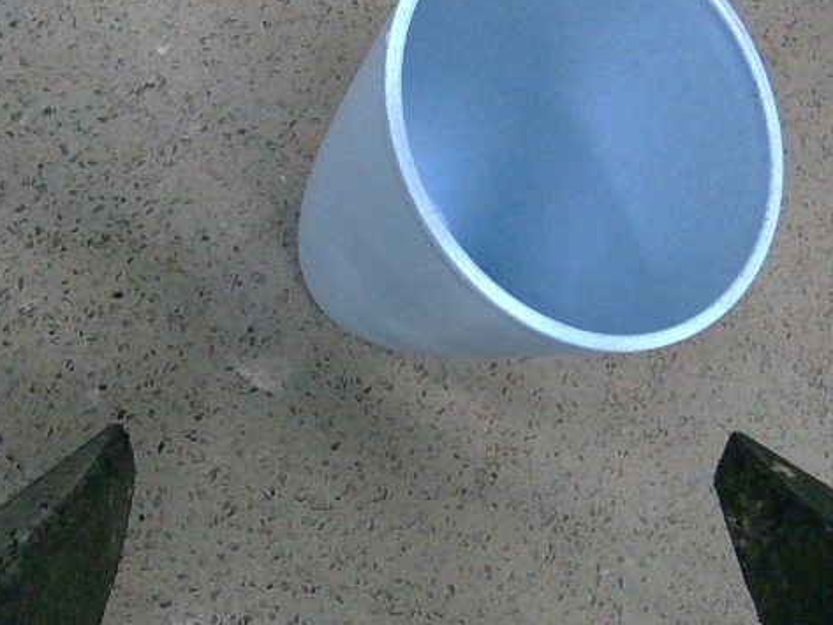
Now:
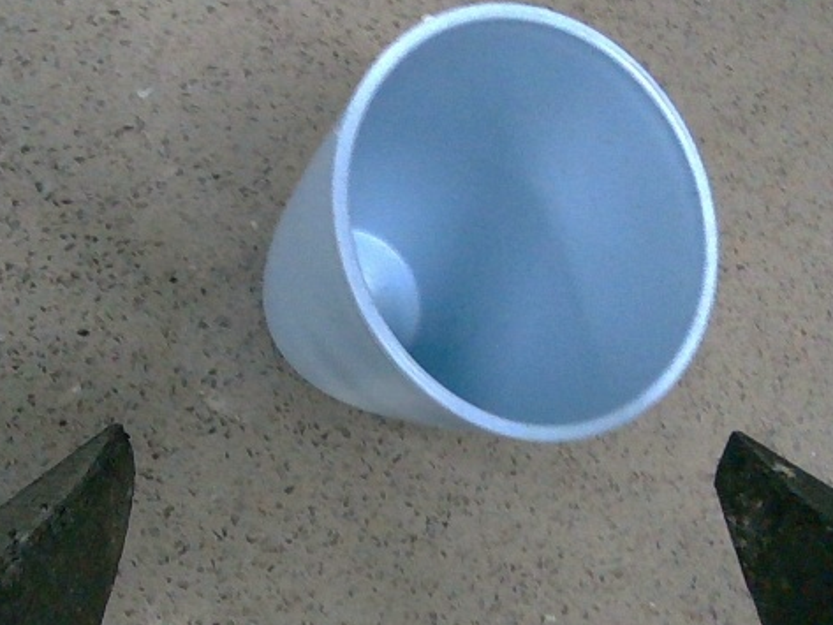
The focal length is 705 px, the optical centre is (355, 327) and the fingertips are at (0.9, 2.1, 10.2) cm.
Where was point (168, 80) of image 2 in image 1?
[186, 34]
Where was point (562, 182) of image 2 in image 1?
[607, 101]
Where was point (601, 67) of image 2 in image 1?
out of view
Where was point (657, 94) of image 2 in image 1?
out of view
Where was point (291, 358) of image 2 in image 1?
[333, 306]
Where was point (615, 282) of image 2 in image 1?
[671, 202]
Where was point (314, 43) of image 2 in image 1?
out of view
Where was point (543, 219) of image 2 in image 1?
[587, 144]
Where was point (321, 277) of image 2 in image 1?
[374, 192]
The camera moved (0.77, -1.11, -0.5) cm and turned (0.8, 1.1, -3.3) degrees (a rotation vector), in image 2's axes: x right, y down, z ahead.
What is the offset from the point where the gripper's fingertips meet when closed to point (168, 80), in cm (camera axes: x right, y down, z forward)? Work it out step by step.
In image 1: (186, 34)
Lens distortion: small
Without the rotation = (186, 34) rotated by (-0.8, -1.1, 3.3) degrees = (190, 35)
Parallax in y = 35 - 80 = -45 px
Pixels from centre = 35 - 327 = -292 px
Depth = (focal length * move down - pixels from centre * move ahead) / parallax = (705 * (-1.11) - (-292) * (-0.5)) / (-45) = (-782.55 - 146) / (-45) = -928.55 / (-45) = 20.6 cm
Right of the camera = (x - centre x) * depth / focal length = (168 - 355) * 20.6 / 705 = -5.5 cm
Down from the camera = (y - centre y) * depth / focal length = (80 - 327) * 20.6 / 705 = -7.2 cm
From the fingertips = (right, down, depth) - fingertips = (-5.5, -7.2, 20.6) - (0.9, 2.1, 10.2) = (-6.4, -9.3, 10.4) cm
Would the fingertips close on that exact spot? no
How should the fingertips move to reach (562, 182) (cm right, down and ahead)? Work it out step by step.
In image 1: (607, 101)
Lens distortion: small
Without the rotation = (607, 101) rotated by (-0.8, -1.1, 3.3) degrees = (603, 128)
Parallax in y = 128 - 182 = -54 px
Pixels from centre = 128 - 327 = -199 px
Depth = (focal length * move down - pixels from centre * move ahead) / parallax = (705 * (-1.11) - (-199) * (-0.5)) / (-54) = (-782.55 - 99.5) / (-54) = -882.05 / (-54) = 16.3 cm
Right of the camera = (x - centre x) * depth / focal length = (562 - 355) * 16.3 / 705 = 4.8 cm
Down from the camera = (y - centre y) * depth / focal length = (182 - 327) * 16.3 / 705 = -3.4 cm
From the fingertips = (right, down, depth) - fingertips = (4.8, -3.4, 16.3) - (0.9, 2.1, 10.2) = (3.9, -5.5, 6.1) cm
Would the fingertips close on that exact spot? no
